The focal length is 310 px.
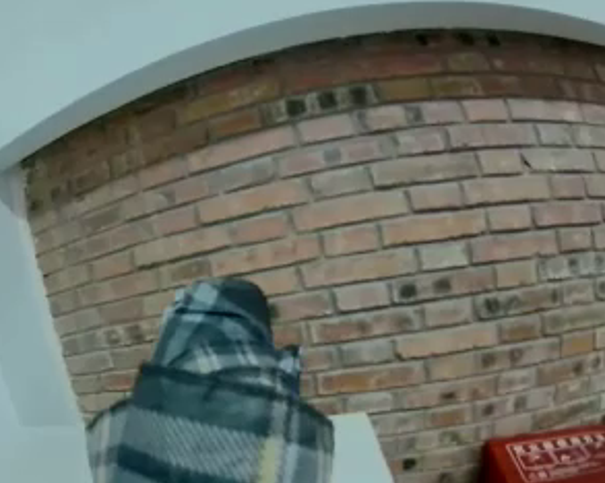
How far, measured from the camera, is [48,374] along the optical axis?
0.568m

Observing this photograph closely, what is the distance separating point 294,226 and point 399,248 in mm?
222

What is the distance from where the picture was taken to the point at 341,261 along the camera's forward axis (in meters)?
0.683

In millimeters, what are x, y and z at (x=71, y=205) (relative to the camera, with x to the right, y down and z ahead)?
(-561, -128, 663)

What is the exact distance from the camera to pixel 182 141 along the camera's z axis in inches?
26.96

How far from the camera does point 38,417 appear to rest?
0.482 m

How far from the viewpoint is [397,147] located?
2.313ft

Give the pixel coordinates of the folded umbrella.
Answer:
(207, 455)

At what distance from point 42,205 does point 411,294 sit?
928 millimetres

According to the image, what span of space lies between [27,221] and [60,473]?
0.693 metres

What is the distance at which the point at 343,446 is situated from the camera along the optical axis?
37.4 cm

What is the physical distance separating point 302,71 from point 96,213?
573 millimetres

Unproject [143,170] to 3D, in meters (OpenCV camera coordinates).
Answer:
(-0.349, -0.183, 0.677)

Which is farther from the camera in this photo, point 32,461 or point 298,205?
point 298,205

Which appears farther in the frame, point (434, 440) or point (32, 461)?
point (434, 440)

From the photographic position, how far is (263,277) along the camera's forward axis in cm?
67.2

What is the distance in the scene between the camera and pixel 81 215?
66.3cm

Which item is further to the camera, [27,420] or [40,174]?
[40,174]
